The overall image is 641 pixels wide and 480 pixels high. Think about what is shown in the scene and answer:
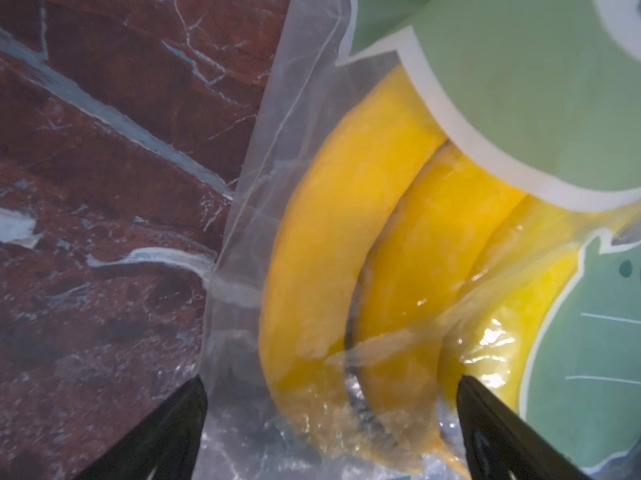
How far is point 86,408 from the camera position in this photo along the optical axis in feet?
0.358

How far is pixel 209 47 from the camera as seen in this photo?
108 mm

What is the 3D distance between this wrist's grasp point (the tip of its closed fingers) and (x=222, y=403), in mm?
50

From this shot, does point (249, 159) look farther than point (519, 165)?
Yes

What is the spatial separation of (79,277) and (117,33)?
0.288 ft

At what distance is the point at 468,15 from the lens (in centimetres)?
6.3

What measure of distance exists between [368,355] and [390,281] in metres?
0.025

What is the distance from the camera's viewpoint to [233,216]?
112 millimetres

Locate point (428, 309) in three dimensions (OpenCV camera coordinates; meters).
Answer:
(0.036, 0.022, 0.089)

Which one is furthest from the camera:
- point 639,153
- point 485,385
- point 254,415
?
point 254,415

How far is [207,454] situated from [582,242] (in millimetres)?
163

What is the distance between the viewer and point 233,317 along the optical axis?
0.113 metres

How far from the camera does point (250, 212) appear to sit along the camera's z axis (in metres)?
0.112

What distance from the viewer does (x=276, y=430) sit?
11.5cm

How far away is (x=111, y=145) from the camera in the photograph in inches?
4.16

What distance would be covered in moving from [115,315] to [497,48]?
0.148 metres

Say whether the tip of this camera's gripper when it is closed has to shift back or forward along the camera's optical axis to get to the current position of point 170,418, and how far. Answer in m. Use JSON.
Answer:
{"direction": "back", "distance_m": 0.017}

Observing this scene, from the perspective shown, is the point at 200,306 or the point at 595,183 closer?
the point at 595,183

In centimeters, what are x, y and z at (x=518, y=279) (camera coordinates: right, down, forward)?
(6.8, 1.3, 8.9)

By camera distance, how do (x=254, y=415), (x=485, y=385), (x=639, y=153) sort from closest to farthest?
1. (x=639, y=153)
2. (x=485, y=385)
3. (x=254, y=415)

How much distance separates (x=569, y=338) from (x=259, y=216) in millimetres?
133

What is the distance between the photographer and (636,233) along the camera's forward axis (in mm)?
101

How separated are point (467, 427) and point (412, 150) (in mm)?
86

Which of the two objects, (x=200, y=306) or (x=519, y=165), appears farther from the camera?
(x=200, y=306)

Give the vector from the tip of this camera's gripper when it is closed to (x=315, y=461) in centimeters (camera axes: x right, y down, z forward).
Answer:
(-0.6, 3.8, 2.0)

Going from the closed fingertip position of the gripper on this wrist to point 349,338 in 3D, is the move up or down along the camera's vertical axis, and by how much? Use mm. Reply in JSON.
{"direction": "up", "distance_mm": 19}

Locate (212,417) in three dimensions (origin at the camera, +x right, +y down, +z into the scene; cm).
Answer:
(-4.5, 6.9, 11.4)
